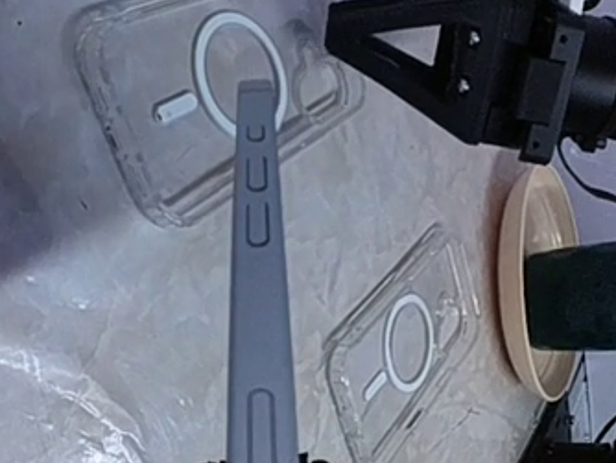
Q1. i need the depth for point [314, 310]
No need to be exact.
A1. Somewhere near 29 cm.

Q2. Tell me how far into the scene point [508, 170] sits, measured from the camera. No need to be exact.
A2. Close to 52 cm.

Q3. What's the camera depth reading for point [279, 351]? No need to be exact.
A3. About 8 cm from the camera.

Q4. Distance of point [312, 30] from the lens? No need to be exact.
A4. 31 cm, roughly.

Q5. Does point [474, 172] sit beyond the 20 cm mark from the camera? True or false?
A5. true

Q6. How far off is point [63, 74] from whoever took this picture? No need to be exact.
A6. 19 cm, roughly.

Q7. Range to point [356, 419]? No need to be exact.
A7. About 31 cm.

